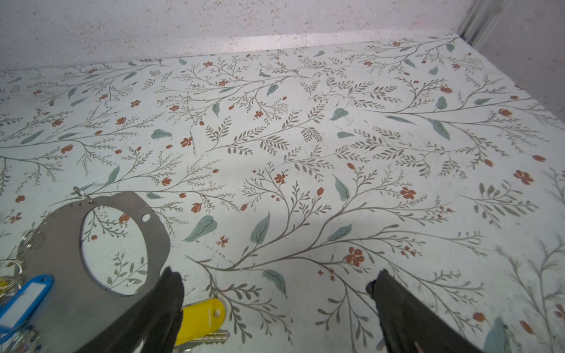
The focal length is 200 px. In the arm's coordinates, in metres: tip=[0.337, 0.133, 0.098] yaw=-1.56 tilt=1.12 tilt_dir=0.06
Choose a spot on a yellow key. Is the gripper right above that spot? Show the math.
Yellow key: at (203, 315)
Going straight down, the gripper lands at: (289, 304)
Offset right in the picture: about -0.069 m
Offset up in the picture: about -0.006 m
Picture right, in the arm's axes = (cos(yaw), sin(yaw)) = (cos(-1.56), sin(-1.56)) = (0.011, -1.000)
Picture up, in the arm's axes = (-sin(yaw), cos(yaw)) = (1.000, 0.011)
Move = offset right * picture right + offset up * picture up = -0.069 * (0.011, -1.000) + (-0.006) * (1.000, 0.011) = (-0.007, 0.069) m
Goal = tip + move = (0.337, 0.133) + (-0.007, 0.069) = (0.330, 0.202) m
Length of the move = sqrt((-0.007)^2 + 0.069^2) = 0.069 m
Lined up (within 0.02 m)? 0.069 >= 0.02, so no
